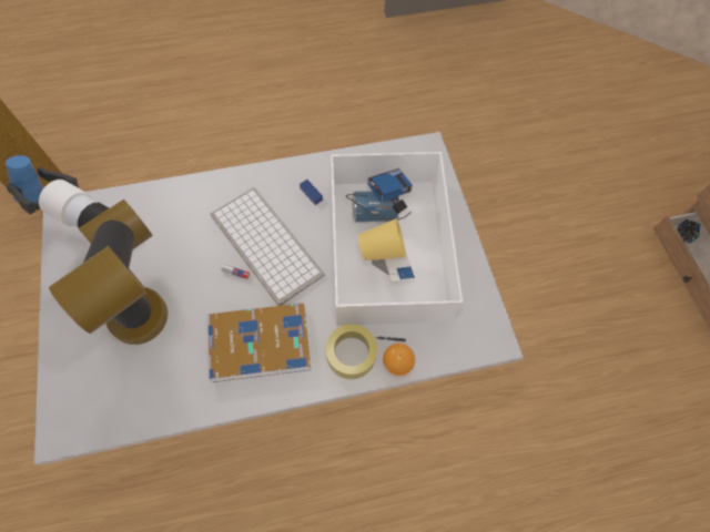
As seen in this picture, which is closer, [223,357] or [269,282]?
[223,357]

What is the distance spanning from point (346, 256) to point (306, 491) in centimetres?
98.8

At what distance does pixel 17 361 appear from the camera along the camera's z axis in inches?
76.93

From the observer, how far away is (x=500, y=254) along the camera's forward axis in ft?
7.218

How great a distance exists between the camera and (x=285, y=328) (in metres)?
1.121

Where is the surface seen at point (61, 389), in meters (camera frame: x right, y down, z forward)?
(-0.621, 0.262, 1.087)

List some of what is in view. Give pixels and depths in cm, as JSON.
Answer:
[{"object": "can", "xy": [373, 207], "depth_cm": 121.5}, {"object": "cup", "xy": [24, 177], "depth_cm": 111.2}, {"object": "card", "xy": [399, 268], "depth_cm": 115.6}, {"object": "book", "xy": [257, 343], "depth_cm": 110.6}]

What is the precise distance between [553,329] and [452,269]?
3.664ft

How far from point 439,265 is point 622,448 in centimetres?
119.7

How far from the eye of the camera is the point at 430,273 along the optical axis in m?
1.220

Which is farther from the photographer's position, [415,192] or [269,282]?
[415,192]

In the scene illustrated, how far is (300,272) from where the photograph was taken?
3.931 ft

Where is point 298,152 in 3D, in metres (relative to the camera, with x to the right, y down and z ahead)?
(-0.260, -0.528, 2.401)

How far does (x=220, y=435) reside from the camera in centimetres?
186.1

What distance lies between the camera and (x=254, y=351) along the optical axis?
1.097 m

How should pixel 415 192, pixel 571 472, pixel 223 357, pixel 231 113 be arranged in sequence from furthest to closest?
pixel 231 113 → pixel 571 472 → pixel 415 192 → pixel 223 357

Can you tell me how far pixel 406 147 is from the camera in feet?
4.520

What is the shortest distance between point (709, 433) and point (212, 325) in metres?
1.847
